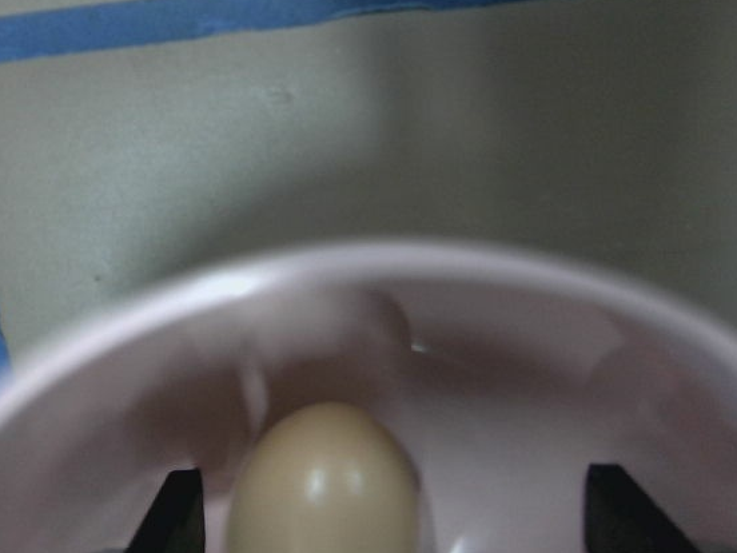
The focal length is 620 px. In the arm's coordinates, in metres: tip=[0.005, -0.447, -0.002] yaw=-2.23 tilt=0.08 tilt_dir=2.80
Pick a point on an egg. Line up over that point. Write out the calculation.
Egg: pixel (323, 492)
Going straight down, the gripper lands at: (388, 483)
Offset right in the image ≈ -0.016 m
Offset up in the image ≈ 0.014 m
Image right, in the arm's axes = (cos(yaw), sin(yaw)) = (cos(-2.23), sin(-2.23)) = (-0.612, -0.790)
Image up, in the arm's axes = (-sin(yaw), cos(yaw)) = (0.790, -0.612)
Move = offset right × image right + offset up × image up = -0.016 × (-0.612, -0.790) + 0.014 × (0.790, -0.612) = (0.021, 0.004) m
New position = tip + move = (0.005, -0.447) + (0.021, 0.004) = (0.026, -0.443) m
Length of the move = √(0.021² + 0.004²) = 0.021 m
Lined up already (within 0.02 m)? 0.021 ≥ 0.02, so no
